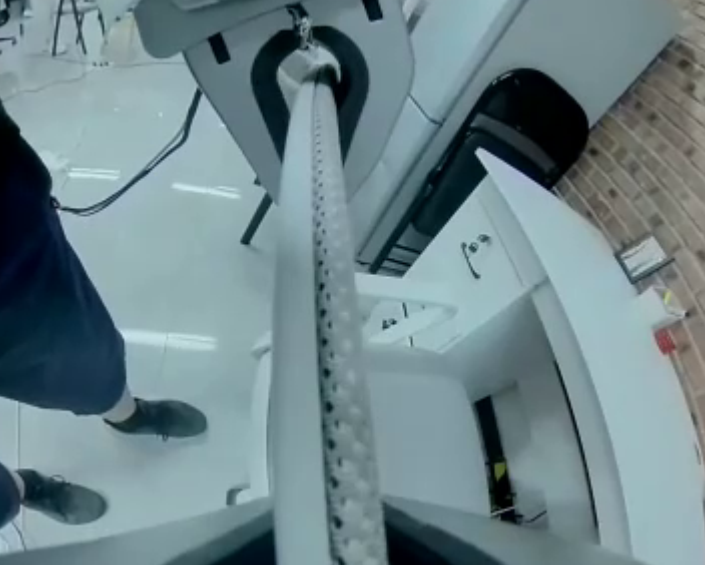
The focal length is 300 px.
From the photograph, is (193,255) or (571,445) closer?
(571,445)

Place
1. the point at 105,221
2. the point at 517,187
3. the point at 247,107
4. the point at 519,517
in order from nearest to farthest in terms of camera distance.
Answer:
the point at 247,107
the point at 517,187
the point at 519,517
the point at 105,221

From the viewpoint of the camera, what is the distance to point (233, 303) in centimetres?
97.6

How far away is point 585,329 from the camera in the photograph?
39.6 centimetres

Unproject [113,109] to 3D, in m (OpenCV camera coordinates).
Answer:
(-1.347, -1.083, 1.414)

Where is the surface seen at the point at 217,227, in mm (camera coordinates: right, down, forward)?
(-528, -231, 1148)

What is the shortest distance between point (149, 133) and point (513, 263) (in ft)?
5.76

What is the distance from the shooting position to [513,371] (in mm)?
876

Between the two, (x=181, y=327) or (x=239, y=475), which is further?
(x=181, y=327)

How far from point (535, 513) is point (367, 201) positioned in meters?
1.25

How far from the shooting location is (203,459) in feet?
2.12

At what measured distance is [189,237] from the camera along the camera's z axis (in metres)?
1.07

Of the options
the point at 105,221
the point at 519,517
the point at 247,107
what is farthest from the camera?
the point at 105,221

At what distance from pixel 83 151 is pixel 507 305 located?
5.992 feet

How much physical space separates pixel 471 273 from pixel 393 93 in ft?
1.98

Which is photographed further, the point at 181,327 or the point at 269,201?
the point at 269,201

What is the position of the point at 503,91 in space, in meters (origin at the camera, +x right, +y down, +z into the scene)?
(0.417, -0.548, 0.766)

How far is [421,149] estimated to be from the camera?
0.94 m

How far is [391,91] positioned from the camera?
0.13 m

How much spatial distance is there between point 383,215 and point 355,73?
1.03 meters

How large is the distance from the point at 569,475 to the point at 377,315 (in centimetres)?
77.4

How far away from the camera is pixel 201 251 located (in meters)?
1.05

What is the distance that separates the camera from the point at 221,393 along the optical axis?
77.8 cm
